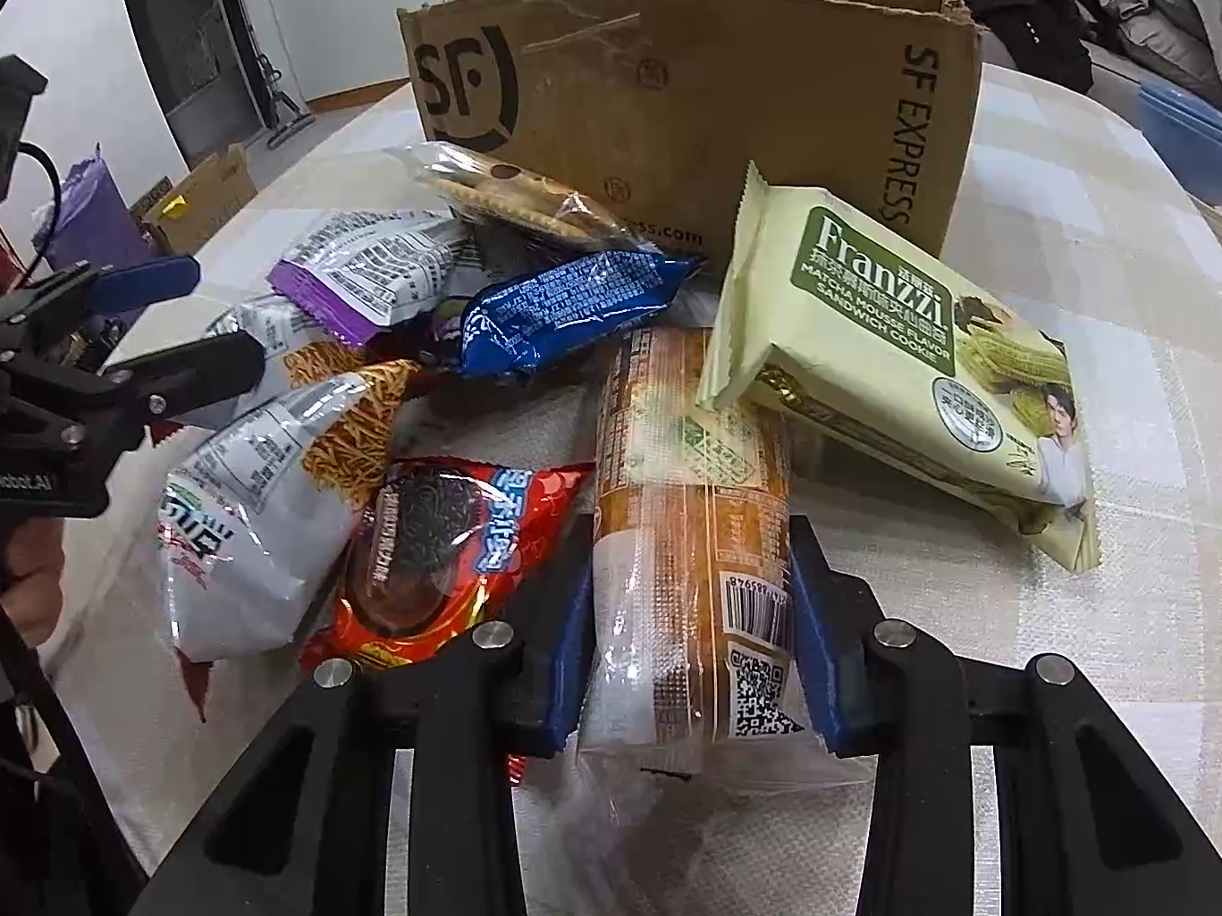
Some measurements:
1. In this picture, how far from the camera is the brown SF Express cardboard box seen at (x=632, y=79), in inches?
Approximately 6.1 inches.
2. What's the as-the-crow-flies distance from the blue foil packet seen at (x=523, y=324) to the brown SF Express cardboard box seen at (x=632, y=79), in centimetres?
The distance is about 8.9 centimetres.
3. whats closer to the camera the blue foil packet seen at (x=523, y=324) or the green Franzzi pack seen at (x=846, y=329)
That's the green Franzzi pack.
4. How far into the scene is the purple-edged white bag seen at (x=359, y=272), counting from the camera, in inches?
Its depth is about 6.1 inches.
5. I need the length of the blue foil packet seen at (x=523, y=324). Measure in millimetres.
Estimated 73 millimetres.
